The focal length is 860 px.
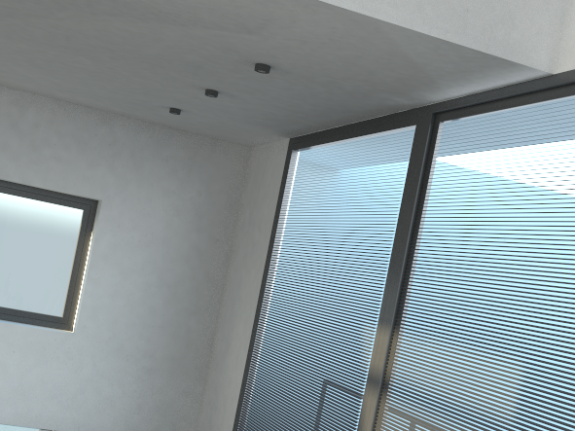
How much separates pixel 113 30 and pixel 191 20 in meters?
0.61

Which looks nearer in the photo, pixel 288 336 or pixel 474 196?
pixel 474 196

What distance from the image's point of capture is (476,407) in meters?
3.70

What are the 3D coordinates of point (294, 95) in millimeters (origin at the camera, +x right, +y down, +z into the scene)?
(37, -690, 5047)

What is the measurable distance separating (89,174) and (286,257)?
185 cm

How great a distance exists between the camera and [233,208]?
23.9 feet

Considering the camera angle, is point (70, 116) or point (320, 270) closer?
point (320, 270)

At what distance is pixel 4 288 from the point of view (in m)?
6.80

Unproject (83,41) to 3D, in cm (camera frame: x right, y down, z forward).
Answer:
(-111, -94, 468)

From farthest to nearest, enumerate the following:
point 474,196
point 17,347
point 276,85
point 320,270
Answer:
point 17,347 > point 320,270 > point 276,85 > point 474,196

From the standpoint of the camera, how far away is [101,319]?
6.88 m

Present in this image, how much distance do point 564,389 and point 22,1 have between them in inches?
117

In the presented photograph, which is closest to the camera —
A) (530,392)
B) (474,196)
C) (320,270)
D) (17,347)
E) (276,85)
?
(530,392)

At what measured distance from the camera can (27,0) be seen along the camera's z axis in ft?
13.4

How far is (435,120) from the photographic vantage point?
4.61 metres

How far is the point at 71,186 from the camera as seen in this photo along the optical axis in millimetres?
6798

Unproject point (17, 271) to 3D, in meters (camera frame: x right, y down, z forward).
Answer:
(-2.18, 0.45, 6.84)

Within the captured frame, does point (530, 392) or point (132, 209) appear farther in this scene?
point (132, 209)

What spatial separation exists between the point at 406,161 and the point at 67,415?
366cm

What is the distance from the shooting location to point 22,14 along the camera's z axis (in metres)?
4.34

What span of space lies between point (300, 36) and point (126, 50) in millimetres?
1256

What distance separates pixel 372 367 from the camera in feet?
15.1

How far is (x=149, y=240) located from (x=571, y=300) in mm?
4296
